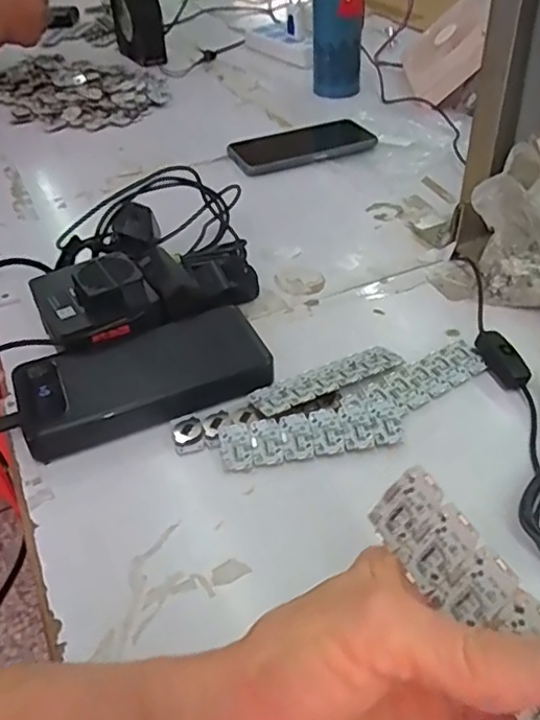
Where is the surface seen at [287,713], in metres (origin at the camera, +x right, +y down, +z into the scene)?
(0.005, 0.103, 0.186)

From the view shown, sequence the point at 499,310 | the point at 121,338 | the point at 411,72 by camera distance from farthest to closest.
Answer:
the point at 411,72 → the point at 499,310 → the point at 121,338

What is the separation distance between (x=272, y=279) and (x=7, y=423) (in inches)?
9.57

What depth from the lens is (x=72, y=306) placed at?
1.413 feet

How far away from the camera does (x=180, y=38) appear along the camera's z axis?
113.8cm

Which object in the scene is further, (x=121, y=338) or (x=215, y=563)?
(x=121, y=338)

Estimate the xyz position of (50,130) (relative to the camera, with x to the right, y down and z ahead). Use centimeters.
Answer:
(-28.1, -29.5, 80.8)

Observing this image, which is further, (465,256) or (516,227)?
(465,256)

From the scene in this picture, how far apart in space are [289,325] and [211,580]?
20.5 centimetres

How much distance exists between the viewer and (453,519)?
21.0 centimetres

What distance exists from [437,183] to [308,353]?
334 mm

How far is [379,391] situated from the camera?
39.8 centimetres

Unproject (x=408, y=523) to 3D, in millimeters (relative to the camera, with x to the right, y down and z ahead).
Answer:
(49, 57, 221)

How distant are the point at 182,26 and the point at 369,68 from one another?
446 millimetres

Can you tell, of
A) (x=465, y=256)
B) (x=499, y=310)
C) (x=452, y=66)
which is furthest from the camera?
(x=452, y=66)

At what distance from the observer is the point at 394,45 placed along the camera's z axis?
100.8 centimetres

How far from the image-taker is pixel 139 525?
0.34 meters

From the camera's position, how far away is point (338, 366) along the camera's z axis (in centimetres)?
42.0

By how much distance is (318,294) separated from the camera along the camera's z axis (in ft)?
1.67

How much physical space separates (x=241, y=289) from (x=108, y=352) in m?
0.12

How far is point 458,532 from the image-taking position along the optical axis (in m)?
0.21

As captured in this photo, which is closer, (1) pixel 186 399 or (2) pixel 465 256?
(1) pixel 186 399

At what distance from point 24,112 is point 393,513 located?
81.8 centimetres
